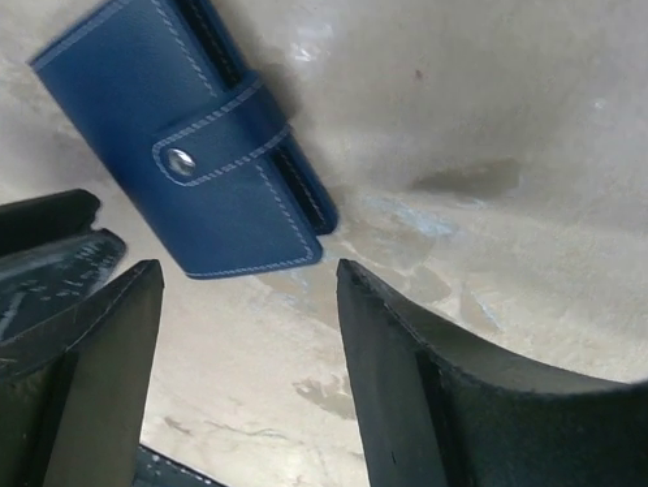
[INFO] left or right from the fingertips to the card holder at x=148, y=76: Left.
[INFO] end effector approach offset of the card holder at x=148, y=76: 44 mm.
